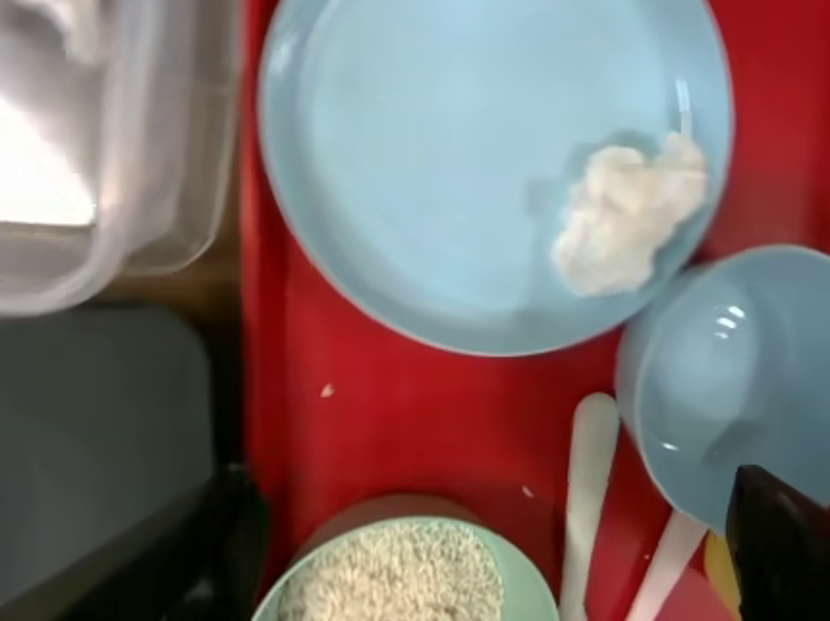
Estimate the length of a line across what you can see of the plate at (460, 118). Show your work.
Physical span ≈ 18.4 cm
Edges: (261, 141), (728, 141)
Apparent span = 728 − 261 = 467 px
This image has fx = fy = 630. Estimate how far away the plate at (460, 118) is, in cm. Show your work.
Distance from the camera = focal length × physical span / apparent span = 630 × 18.4 / 467 = 24.8 cm
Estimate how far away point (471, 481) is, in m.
0.275
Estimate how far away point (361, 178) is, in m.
0.247
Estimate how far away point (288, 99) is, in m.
0.230
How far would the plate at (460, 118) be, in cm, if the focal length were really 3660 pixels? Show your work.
Distance from the camera = focal length × physical span / apparent span = 3660 × 18.4 / 467 = 144.2 cm
